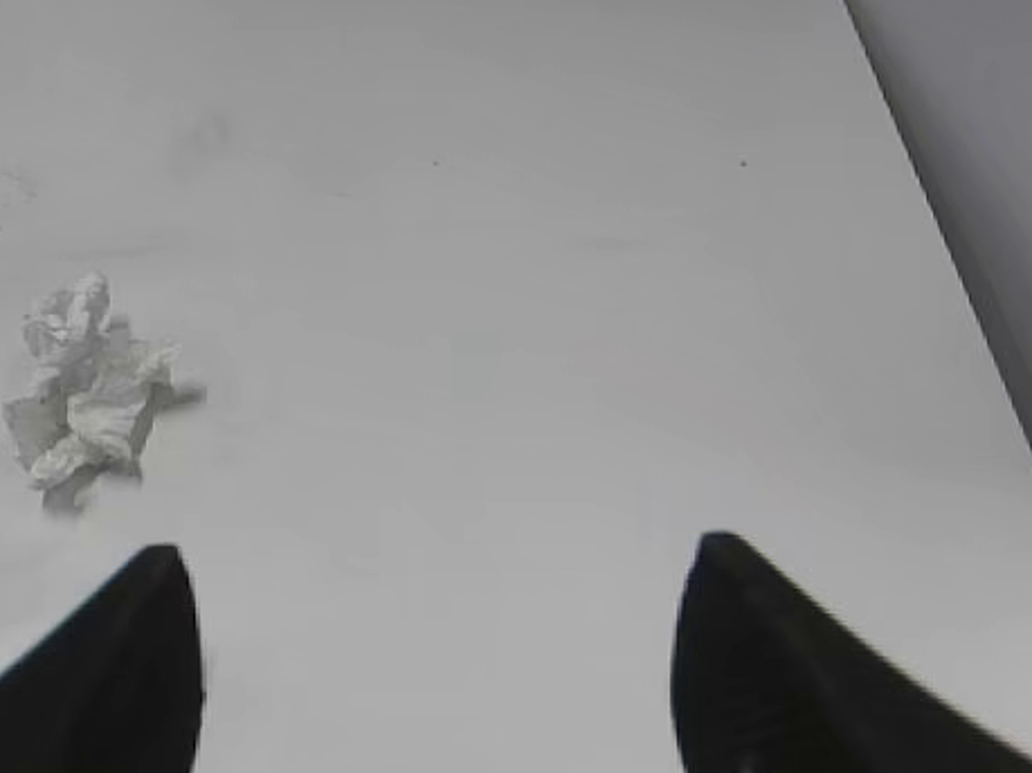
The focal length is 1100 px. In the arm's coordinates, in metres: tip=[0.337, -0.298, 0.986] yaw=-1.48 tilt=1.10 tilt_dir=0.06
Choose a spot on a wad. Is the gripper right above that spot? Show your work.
Wad: at (82, 383)
Where the gripper would land: below the picture
Error right in the picture ≈ -0.106 m
Error up in the picture ≈ 0.179 m
Picture right, in the arm's axes = (cos(yaw), sin(yaw)) = (cos(-1.48), sin(-1.48)) = (0.091, -0.996)
Picture up, in the arm's axes = (-sin(yaw), cos(yaw)) = (0.996, 0.091)
Move = error right * picture right + error up * picture up = -0.106 * (0.091, -0.996) + 0.179 * (0.996, 0.091) = (0.169, 0.122) m
Target = tip + move = (0.337, -0.298) + (0.169, 0.122) = (0.506, -0.176) m
Length of the move = sqrt(0.169^2 + 0.122^2) = 0.208 m
Lined up (within 0.02 m)? 0.208 >= 0.02, so no
